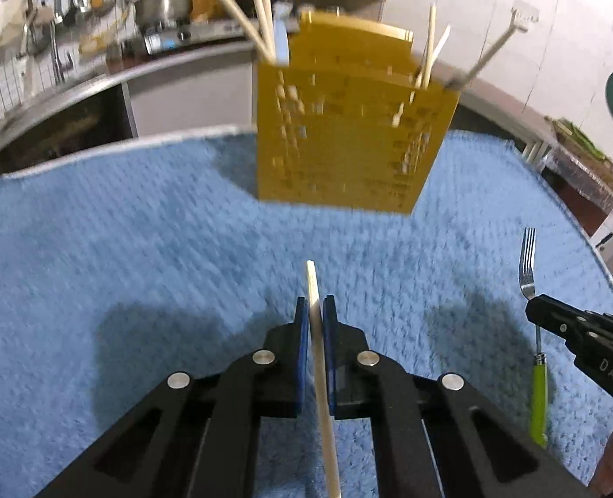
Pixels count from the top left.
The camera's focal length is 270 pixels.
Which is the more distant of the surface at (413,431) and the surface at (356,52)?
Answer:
The surface at (356,52)
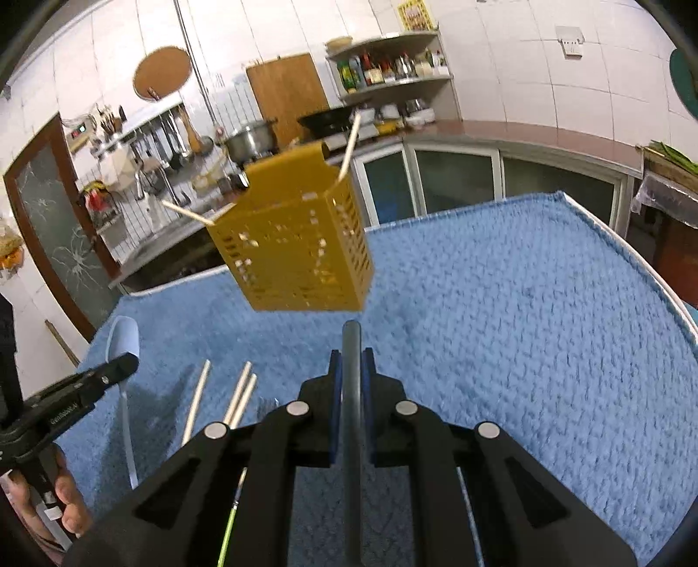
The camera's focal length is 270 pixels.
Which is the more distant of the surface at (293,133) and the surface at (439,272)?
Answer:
The surface at (293,133)
